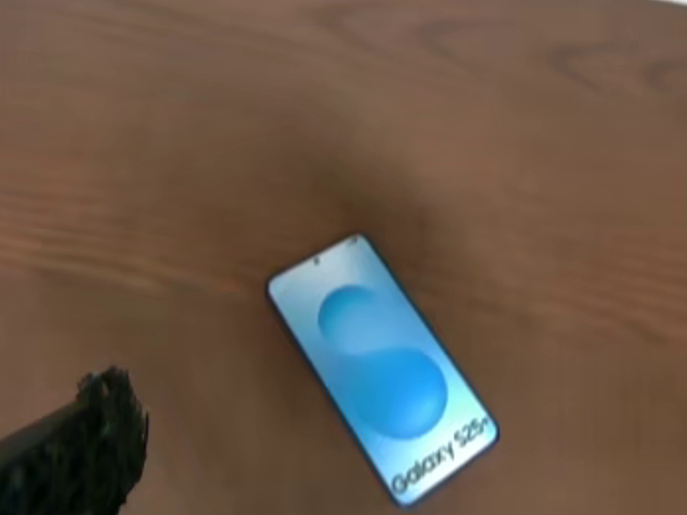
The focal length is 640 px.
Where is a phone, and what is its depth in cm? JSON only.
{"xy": [413, 411], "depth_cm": 37.6}
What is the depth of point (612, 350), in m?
0.429
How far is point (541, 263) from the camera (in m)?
0.453
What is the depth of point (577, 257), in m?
0.460
